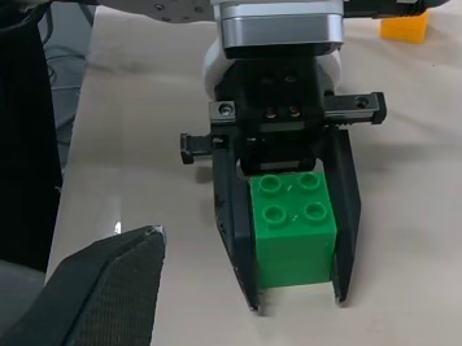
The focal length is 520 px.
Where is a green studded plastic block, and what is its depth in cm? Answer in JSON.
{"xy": [295, 228], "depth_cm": 19.2}
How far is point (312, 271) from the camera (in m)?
0.208
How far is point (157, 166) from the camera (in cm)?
25.9
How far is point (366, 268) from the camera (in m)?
0.220
